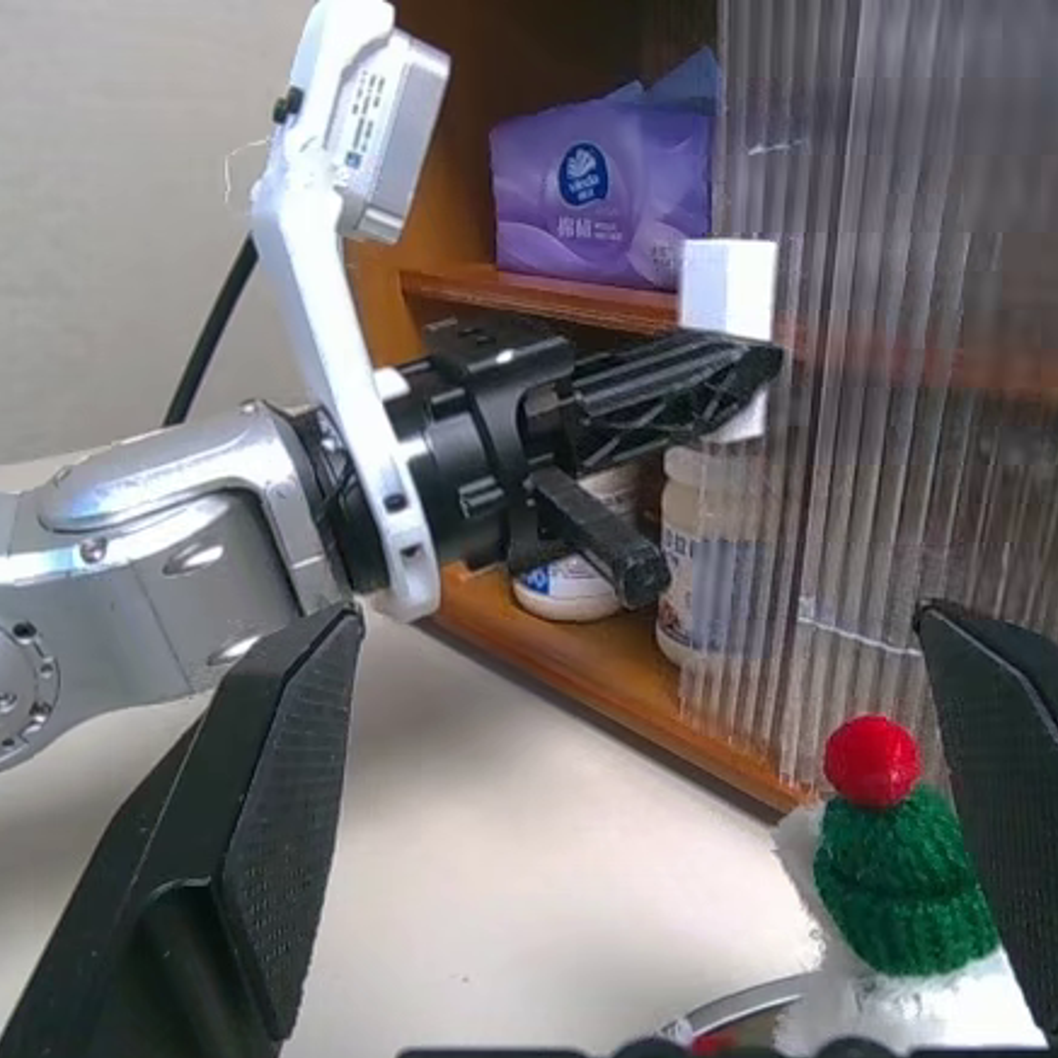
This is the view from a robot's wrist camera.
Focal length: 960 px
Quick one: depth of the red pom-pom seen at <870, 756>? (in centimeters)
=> I'd say 15 centimeters.
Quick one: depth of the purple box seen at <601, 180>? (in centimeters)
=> I'd say 31 centimeters.
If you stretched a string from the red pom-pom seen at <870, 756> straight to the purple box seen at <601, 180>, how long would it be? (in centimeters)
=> About 23 centimeters.
